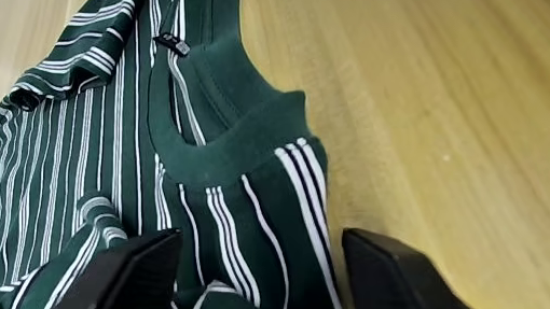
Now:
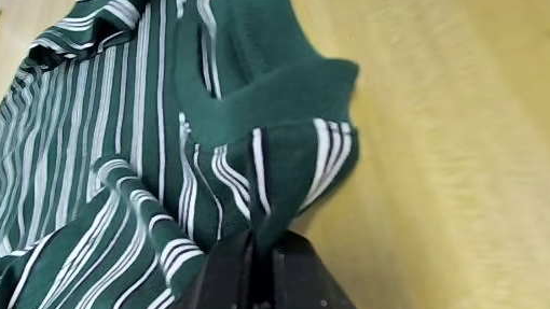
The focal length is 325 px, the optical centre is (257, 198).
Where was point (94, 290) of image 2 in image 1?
out of view
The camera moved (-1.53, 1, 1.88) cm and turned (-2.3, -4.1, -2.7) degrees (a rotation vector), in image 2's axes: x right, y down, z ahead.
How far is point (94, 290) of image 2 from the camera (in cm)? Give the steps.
In image 1: out of view, so can't triangulate
Depth by eye ≈ 15.3 cm
